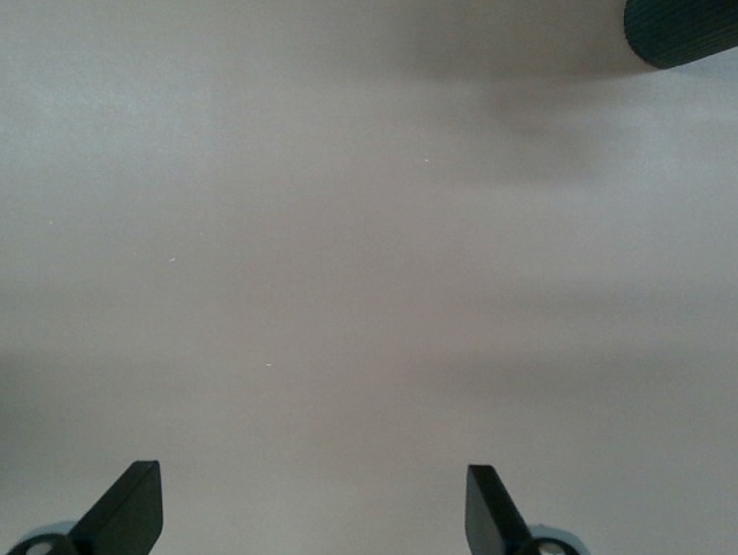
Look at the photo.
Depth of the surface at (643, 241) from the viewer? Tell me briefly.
The surface at (643, 241) has a depth from the camera of 21.7 in.
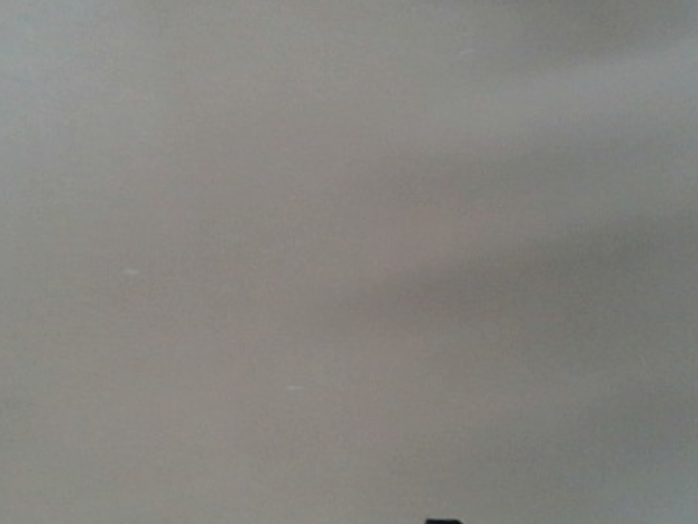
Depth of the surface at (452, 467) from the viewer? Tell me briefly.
The surface at (452, 467) has a depth from the camera of 23.8 in.
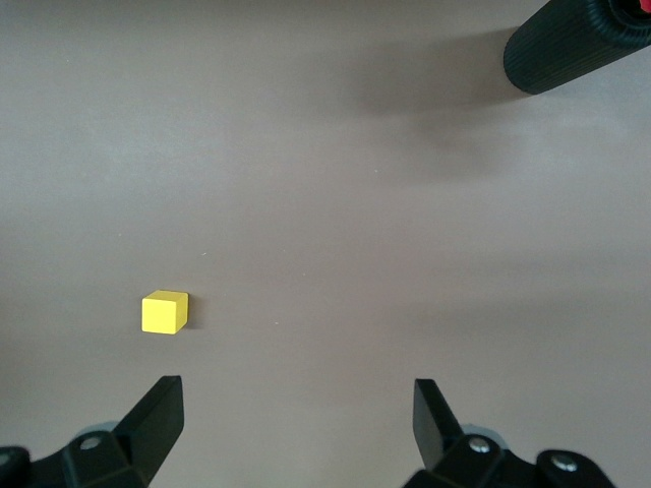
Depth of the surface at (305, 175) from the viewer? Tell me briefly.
The surface at (305, 175) has a depth from the camera of 22.6 in.
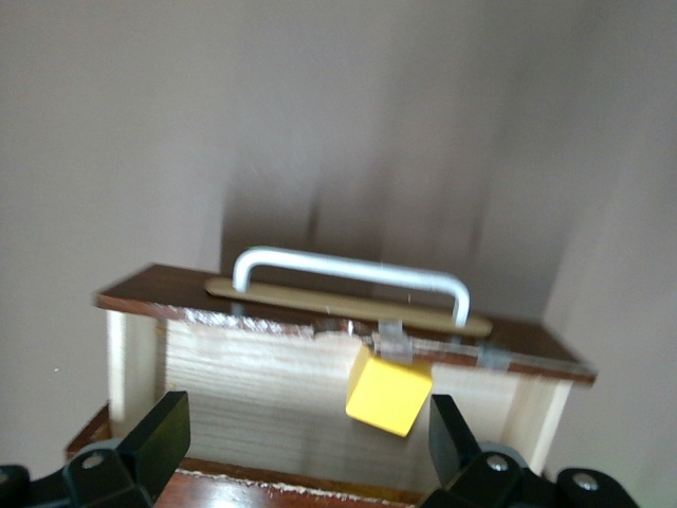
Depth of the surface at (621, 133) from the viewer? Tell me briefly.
The surface at (621, 133) has a depth from the camera of 15.3 in.
